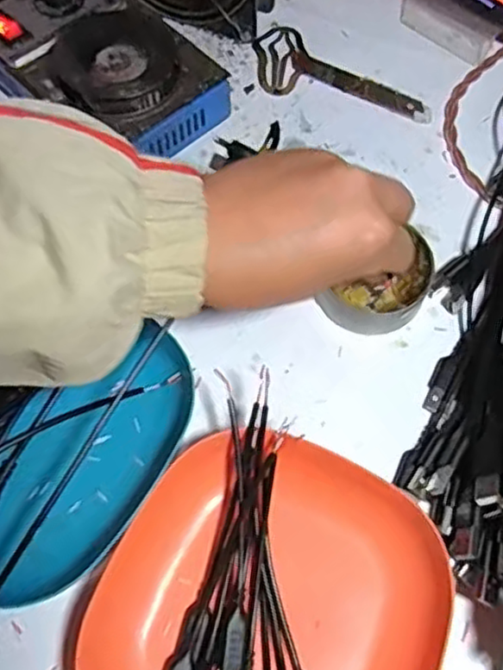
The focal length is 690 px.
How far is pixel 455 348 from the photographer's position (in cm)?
37.7

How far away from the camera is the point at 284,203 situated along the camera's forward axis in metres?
0.28

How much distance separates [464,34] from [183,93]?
0.22 m

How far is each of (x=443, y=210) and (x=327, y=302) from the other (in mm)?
100

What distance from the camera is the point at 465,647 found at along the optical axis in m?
0.32

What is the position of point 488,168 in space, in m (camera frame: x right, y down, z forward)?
(0.153, -0.107, 0.424)

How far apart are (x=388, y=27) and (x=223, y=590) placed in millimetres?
388

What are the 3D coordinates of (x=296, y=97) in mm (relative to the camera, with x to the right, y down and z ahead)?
(30, -161, 452)

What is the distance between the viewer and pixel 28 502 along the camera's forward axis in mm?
347

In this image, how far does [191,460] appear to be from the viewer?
1.071 ft

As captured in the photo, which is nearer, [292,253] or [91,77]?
[292,253]

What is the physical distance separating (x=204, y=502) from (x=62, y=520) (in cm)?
6.7

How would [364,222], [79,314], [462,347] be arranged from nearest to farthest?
1. [79,314]
2. [364,222]
3. [462,347]

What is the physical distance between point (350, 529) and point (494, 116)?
28.8 cm

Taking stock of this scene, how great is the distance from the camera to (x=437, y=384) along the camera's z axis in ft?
1.20

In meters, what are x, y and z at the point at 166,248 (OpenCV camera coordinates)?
(-0.032, -0.033, 0.265)

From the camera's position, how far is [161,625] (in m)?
0.32

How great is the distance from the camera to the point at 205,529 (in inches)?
13.28

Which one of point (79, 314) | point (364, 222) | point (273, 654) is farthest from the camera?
point (273, 654)

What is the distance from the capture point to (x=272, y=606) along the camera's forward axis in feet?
1.05

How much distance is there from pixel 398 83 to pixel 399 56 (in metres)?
0.03

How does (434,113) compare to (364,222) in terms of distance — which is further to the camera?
(434,113)

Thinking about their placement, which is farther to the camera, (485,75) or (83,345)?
(485,75)
